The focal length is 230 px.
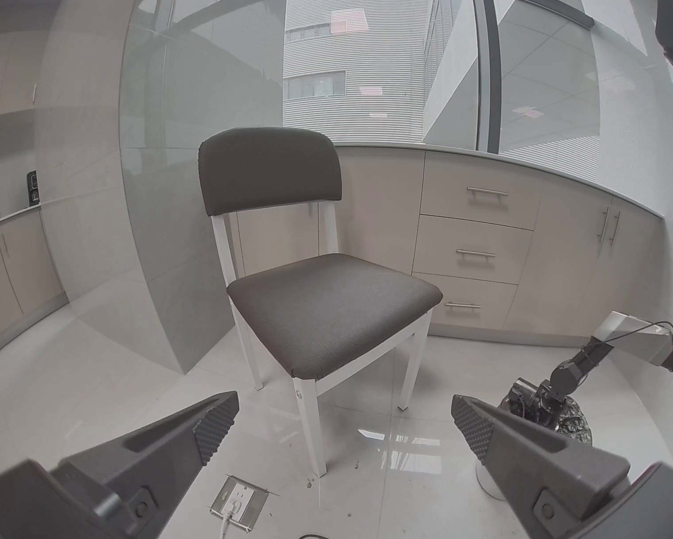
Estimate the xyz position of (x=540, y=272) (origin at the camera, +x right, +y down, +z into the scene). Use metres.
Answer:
(0.814, -0.002, 0.727)

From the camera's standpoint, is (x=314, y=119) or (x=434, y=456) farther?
(x=314, y=119)

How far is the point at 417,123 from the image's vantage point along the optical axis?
114.7 centimetres

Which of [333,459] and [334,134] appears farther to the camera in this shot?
[334,134]

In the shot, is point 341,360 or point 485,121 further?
point 485,121

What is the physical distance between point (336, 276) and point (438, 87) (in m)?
1.276

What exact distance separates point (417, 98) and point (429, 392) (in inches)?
57.34

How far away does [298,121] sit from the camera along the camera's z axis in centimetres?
129.7

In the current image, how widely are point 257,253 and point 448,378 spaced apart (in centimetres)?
96.0

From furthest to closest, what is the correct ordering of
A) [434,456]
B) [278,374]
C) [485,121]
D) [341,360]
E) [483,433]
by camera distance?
[485,121]
[278,374]
[434,456]
[341,360]
[483,433]

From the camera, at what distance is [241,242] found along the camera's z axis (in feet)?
3.299

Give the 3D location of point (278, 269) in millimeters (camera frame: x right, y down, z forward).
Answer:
(-149, -1, 582)

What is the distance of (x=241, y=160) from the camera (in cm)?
47.7

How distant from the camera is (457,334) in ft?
3.223

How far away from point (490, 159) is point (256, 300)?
83.1 cm

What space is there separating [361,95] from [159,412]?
177.9 centimetres

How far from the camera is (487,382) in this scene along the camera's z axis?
2.385ft

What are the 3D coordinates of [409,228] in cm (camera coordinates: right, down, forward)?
(26.5, -15.3, 81.4)

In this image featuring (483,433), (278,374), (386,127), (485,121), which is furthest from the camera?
(386,127)

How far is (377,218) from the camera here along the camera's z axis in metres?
0.830

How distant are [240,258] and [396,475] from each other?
1037mm

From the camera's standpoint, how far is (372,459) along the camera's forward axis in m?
0.504

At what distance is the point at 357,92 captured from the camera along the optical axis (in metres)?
1.158
